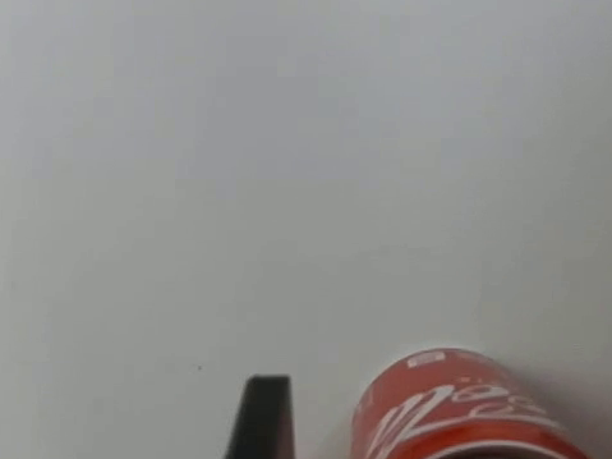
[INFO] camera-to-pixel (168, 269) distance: 270 millimeters.
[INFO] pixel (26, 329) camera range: 273 millimeters.
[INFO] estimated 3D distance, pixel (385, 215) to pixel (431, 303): 29 millimeters.
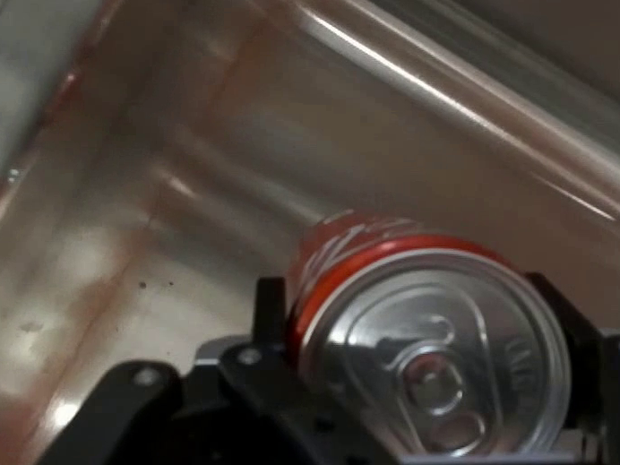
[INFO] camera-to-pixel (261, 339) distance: 133 millimeters.
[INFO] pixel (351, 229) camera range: 176 millimeters.
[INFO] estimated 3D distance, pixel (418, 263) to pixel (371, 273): 11 millimeters.
